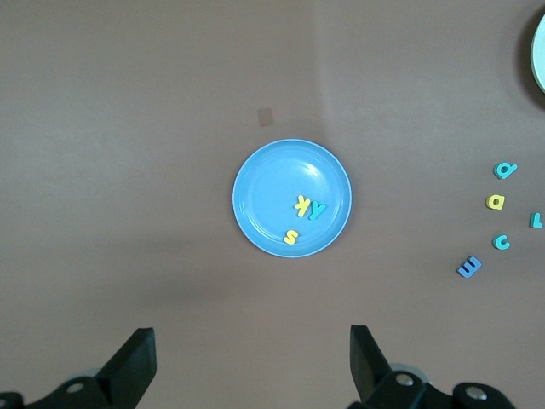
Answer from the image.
### Quick one: depth of the surface at (456, 28) (m)?
0.538 m.

### Quick one: depth of the surface at (94, 318) (m)?
0.604 m.

### Quick one: depth of the surface at (79, 131) (m)?
0.569 m.

### Quick one: depth of the surface at (447, 230) (m)?
0.574 m.

### Quick one: depth of the surface at (352, 47) (m)?
0.544 m.

### Quick one: depth of the surface at (394, 20) (m)?
0.539 m.

### Checking: how far is the surface at (456, 28) from the surface at (352, 47) (m)?
0.172 m.

### How far off is the surface at (229, 155) from whoever took this picture (m)?
0.567 m.

